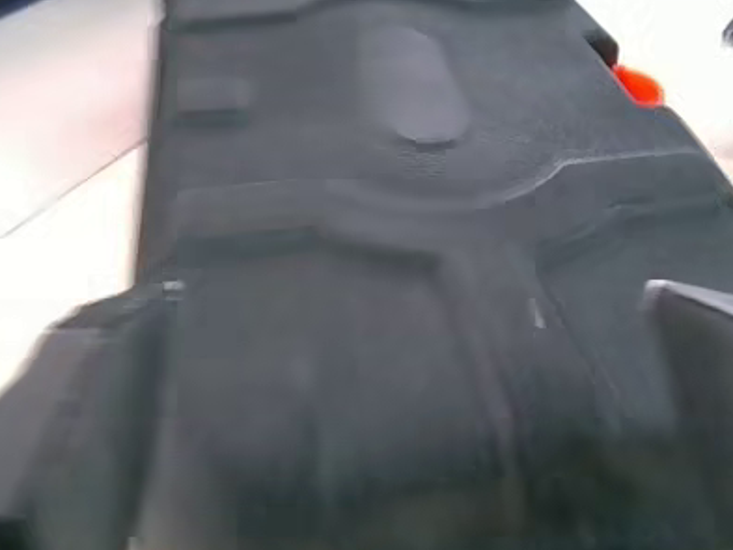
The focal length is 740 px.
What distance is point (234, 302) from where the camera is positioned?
0.146m

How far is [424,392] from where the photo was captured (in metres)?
0.131

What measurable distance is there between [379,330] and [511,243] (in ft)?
0.122

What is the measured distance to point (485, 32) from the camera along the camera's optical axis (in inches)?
8.92

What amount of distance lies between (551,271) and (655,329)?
47mm

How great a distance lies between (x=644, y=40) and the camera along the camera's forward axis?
1.132 ft

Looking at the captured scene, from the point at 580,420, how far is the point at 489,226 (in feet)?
0.164

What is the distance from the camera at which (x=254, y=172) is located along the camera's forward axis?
17.5 cm

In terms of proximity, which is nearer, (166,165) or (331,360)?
(331,360)

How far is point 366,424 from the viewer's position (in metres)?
0.126

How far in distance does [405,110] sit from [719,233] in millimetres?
82

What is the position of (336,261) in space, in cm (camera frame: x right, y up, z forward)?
(-0.6, 0.3, 15.4)

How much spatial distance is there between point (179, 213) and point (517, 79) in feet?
0.340

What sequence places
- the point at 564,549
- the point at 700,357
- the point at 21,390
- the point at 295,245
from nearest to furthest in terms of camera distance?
the point at 21,390, the point at 700,357, the point at 564,549, the point at 295,245

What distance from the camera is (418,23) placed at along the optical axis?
9.06 inches

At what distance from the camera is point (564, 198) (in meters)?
0.168

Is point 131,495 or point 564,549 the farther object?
point 564,549

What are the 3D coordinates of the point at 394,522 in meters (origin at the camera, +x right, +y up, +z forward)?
(0.005, -0.041, 0.122)

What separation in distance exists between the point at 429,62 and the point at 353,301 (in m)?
0.097

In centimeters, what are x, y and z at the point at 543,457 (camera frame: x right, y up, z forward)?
(3.0, -3.1, 12.4)

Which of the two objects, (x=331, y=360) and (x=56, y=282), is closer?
(x=331, y=360)

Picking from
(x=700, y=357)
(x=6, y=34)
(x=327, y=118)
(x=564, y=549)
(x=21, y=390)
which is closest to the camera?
(x=21, y=390)

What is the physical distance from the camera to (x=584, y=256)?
15.7 centimetres
